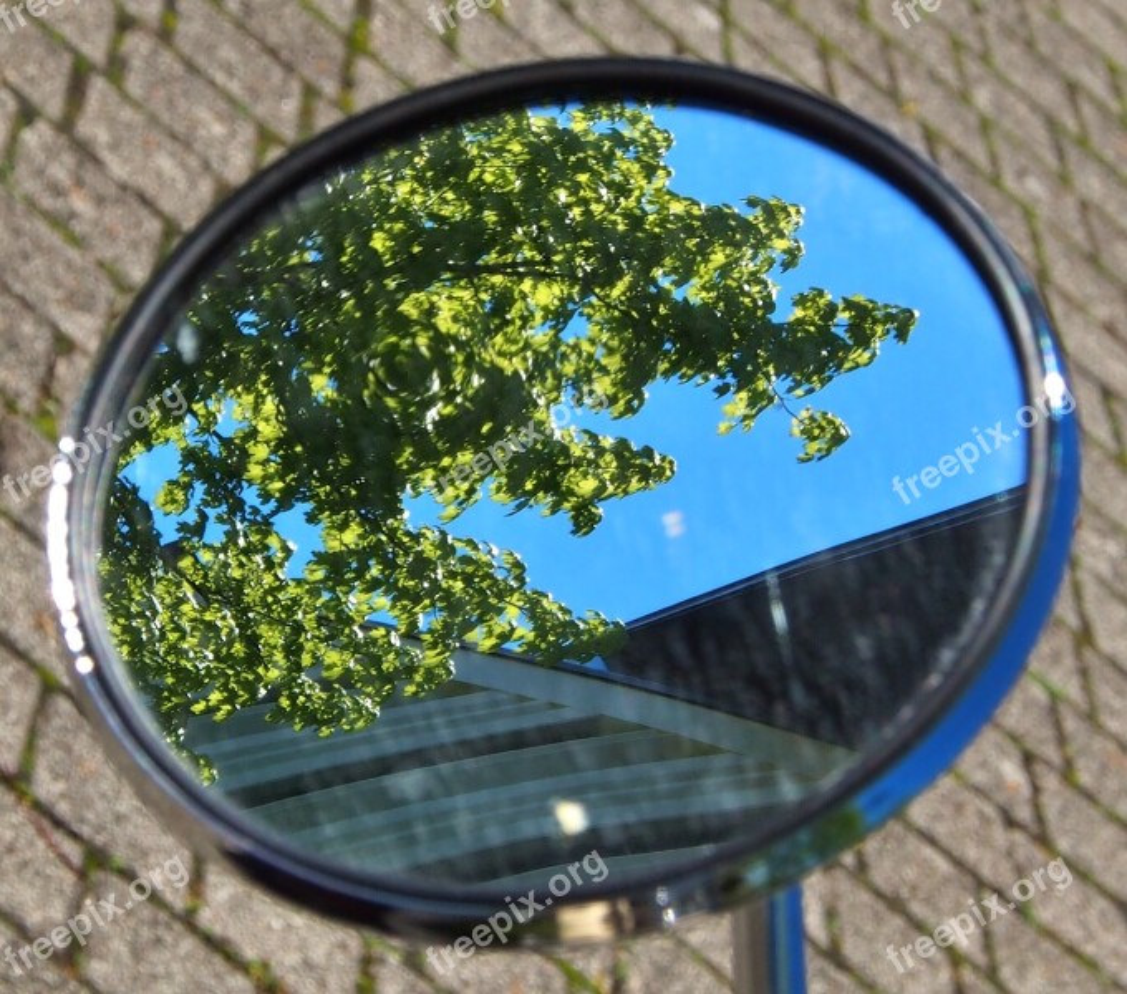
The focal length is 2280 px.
Operator: Estimate how far from the lens the mirror glass near <564, 492> is. No need to be exact.
Robot: 10 inches
Operator: How broad is the mirror glass near <564, 492>? No need to be exact.
Robot: 4 inches
Operator: Quick one: is the chrome mirror rim near <728, 862> under 9 inches wide? (Y/N)
Robot: Y
Operator: How far does the camera sit from the chrome mirror rim near <728, 862>? No need to be exact.
Robot: 9 inches
